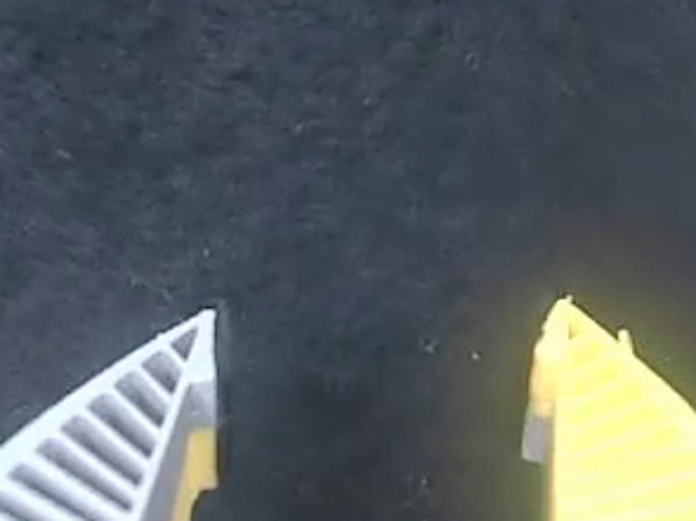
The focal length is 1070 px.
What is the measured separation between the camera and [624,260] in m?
0.18

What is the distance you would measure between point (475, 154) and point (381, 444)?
0.05 m

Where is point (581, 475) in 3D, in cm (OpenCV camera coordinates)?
(2.3, 2.1, 10.8)

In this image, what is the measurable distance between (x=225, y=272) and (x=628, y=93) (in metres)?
0.08

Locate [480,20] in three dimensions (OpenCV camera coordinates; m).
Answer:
(0.023, -0.041, 0.182)

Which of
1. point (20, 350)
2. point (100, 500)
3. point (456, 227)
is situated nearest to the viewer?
point (100, 500)

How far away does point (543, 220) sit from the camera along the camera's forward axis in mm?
177

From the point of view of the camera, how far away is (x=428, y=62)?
17.8cm

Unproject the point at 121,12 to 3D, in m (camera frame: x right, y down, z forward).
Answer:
(-0.036, -0.039, 0.167)

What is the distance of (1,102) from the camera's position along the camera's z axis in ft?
0.52

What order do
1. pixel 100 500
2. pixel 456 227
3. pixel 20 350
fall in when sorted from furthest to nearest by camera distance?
pixel 456 227, pixel 20 350, pixel 100 500

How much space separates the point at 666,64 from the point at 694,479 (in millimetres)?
103

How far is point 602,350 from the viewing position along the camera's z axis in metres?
0.13

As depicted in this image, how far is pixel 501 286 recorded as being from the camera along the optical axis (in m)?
0.17

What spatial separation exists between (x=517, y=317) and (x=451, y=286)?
1.2cm

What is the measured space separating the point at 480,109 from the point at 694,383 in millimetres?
57

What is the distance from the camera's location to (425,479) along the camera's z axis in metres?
0.16

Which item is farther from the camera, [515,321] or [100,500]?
[515,321]

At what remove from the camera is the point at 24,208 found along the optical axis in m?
0.16

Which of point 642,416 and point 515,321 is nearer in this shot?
point 642,416

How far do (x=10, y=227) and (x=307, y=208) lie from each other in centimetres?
4.4

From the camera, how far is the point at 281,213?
0.17 meters
